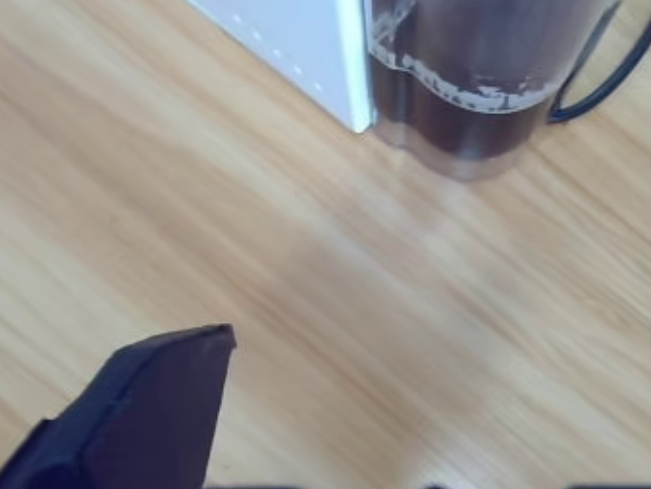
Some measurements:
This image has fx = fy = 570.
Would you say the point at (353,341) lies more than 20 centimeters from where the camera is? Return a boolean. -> true
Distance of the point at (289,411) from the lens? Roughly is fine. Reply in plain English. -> 26 centimeters from the camera.
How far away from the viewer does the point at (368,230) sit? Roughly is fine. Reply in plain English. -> The point at (368,230) sits about 28 centimeters away.
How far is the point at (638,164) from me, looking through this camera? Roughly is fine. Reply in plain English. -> It's roughly 28 centimeters from the lens.
